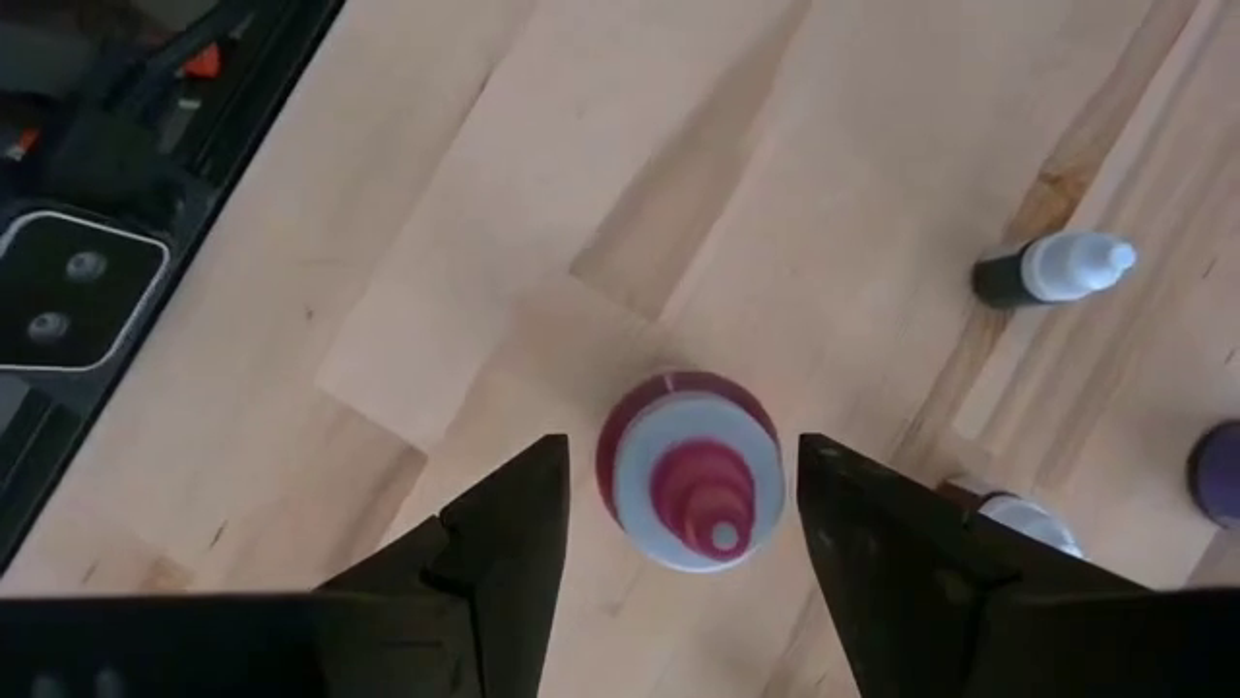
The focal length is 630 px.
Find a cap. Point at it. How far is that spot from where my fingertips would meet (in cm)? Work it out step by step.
Where the fingertips would meet: pixel (694, 460), depth ~ 10.9 cm
Cap: pixel (692, 472), depth ~ 9.0 cm
Ahead = object depth - fingertip depth = 9.0 - 10.9 = -1.9 cm
Right of the fingertips ~ -0.2 cm
Down from the fingertips ~ -0.2 cm
Total distance = sqrt(ahead**2 + right**2 + down**2) = sqrt((-1.9)**2 + (-0.2)**2 + (-0.2)**2) = 1.9 cm
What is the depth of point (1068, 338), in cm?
19.4
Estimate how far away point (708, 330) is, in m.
0.19
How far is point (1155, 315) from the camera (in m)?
0.19
